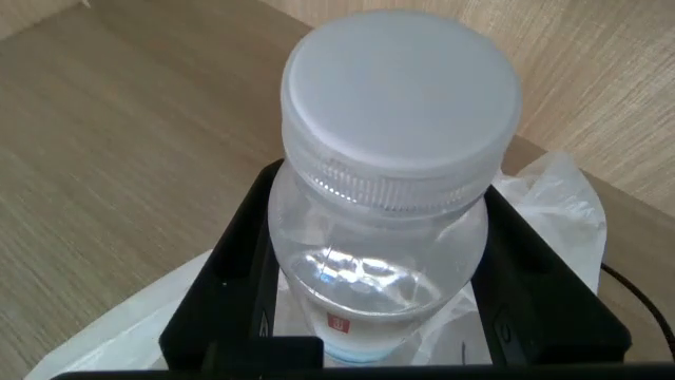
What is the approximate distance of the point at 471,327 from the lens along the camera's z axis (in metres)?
0.253

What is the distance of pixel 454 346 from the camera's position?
246mm
